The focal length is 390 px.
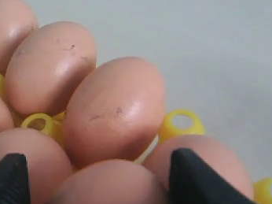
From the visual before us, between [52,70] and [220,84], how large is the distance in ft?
0.399

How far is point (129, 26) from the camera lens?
306 millimetres

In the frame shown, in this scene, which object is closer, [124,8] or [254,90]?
[254,90]

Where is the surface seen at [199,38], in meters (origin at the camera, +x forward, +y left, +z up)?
(0.291, -0.047, 0.047)

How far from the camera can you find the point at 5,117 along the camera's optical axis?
0.182 m

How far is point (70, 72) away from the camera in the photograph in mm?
189

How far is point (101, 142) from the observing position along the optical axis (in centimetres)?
16.3

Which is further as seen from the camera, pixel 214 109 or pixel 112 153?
pixel 214 109

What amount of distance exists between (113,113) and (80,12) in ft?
0.598

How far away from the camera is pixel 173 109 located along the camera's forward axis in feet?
0.817

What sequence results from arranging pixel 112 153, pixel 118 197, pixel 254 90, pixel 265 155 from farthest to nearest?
pixel 254 90 > pixel 265 155 > pixel 112 153 > pixel 118 197

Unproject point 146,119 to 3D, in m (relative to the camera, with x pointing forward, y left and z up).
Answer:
(0.168, -0.004, -0.007)

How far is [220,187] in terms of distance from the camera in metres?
0.096

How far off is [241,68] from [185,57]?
3.7cm

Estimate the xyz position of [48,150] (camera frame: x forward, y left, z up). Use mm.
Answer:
(148, 34, -19)

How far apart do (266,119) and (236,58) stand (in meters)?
0.053

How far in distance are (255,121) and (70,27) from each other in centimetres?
12.2

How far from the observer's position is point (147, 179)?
10.8cm

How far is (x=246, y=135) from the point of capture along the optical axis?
0.768 ft

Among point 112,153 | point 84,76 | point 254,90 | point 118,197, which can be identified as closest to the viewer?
point 118,197

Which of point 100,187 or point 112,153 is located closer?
point 100,187

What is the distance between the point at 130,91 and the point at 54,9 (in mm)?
192

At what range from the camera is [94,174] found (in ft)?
0.347
